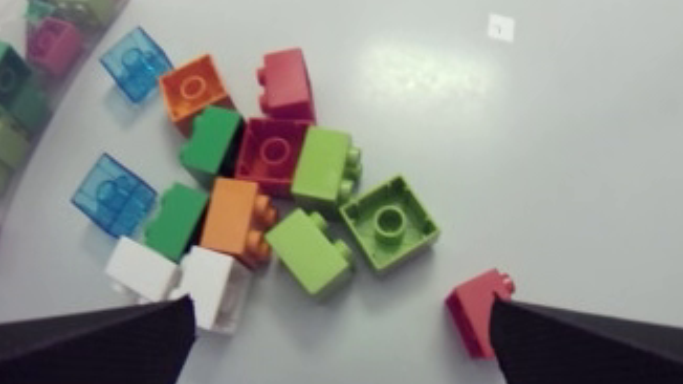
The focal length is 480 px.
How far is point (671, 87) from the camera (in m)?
0.234
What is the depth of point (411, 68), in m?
0.250
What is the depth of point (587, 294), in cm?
19.9
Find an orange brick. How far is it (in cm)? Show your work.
Pixel: (241, 212)
Endpoints: (233, 255), (248, 181)
Span in pixels = √((248 - 233)² + (255 - 181)²) = 76 px
True span ≈ 3.2 cm
Depth = focal length × true span / span in pixels = 480 × 3.2 / 76 = 20.2 cm
